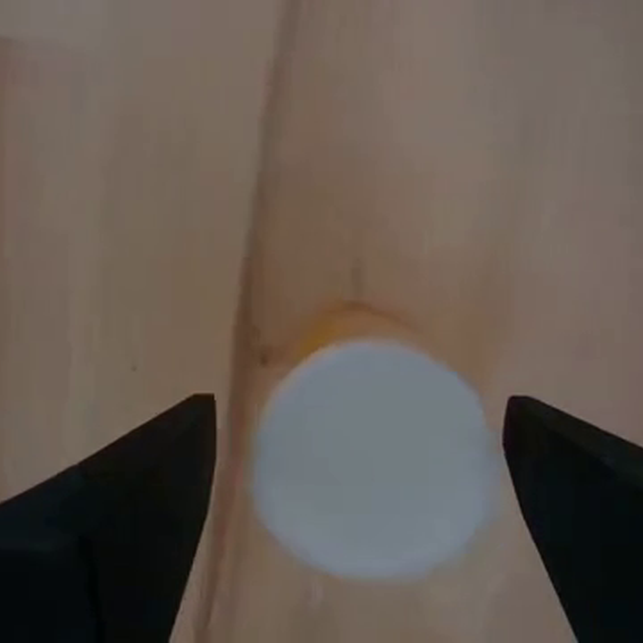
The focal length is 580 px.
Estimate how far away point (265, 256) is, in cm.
16.0
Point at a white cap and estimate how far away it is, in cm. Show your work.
Location: (368, 458)
Opposite edges: (283, 546), (449, 367)
Size in pixels = √((449 - 283)² + (546 - 367)²) = 244 px
Real size ≈ 4.3 cm
Depth = focal length · real size / size in pixels = 580 · 4.3 / 244 = 10.2 cm
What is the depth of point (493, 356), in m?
0.166
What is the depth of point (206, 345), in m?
0.164
